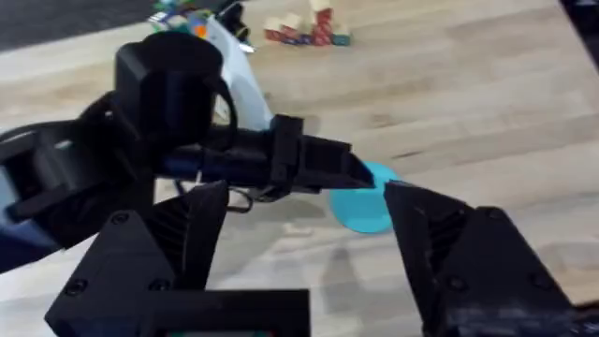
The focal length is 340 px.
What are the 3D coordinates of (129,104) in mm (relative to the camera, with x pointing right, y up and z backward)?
(-127, 43, -251)

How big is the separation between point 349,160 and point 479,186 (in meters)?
0.307

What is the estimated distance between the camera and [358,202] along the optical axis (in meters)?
0.535

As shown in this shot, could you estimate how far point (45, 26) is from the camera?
2007 millimetres

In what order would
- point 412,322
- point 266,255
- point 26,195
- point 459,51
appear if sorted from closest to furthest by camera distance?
point 26,195 < point 412,322 < point 266,255 < point 459,51

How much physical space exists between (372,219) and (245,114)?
28.3cm

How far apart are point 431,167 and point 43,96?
77.8 cm

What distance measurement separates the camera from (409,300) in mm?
480

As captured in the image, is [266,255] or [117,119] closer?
[117,119]

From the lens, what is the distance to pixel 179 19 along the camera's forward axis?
0.733 metres

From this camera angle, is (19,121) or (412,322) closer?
(412,322)

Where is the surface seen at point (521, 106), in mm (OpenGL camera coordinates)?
(358, 93, -564)

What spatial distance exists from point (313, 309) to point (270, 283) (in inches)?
2.90

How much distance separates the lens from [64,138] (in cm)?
25.3

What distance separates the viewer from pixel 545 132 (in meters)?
0.543

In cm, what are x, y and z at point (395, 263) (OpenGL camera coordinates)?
(13.4, -14.6, -50.0)

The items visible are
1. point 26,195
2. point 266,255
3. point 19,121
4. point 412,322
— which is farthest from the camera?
point 19,121

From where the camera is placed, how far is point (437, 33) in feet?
2.098

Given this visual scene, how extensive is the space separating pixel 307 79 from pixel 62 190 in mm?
470

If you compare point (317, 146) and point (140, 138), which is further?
point (317, 146)

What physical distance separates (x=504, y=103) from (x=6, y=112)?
0.958 metres

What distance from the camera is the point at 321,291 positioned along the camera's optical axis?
1.636 ft

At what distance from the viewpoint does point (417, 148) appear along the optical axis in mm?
561
